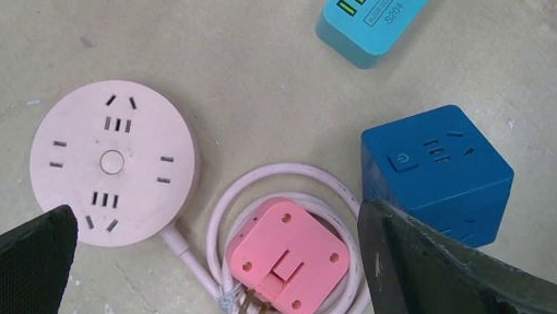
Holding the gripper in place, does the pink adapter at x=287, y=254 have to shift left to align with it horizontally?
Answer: yep
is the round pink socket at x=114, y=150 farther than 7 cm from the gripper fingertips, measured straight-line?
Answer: yep
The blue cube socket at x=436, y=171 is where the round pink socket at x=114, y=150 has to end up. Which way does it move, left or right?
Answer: right
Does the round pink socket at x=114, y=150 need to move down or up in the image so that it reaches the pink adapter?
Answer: down
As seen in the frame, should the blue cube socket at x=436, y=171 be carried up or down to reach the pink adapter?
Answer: down
